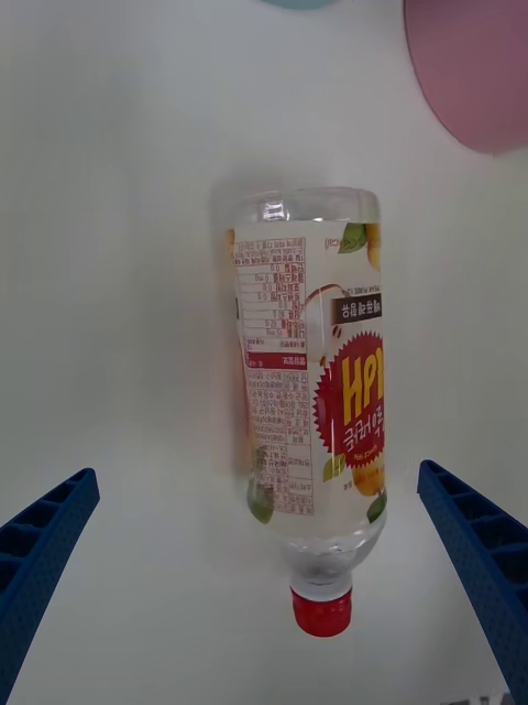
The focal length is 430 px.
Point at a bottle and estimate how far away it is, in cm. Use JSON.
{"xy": [312, 408], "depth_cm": 17.4}
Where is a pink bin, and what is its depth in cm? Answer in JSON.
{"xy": [474, 65], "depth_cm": 22.4}
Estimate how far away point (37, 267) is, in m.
0.178
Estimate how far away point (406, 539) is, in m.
0.290
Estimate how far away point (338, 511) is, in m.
0.181
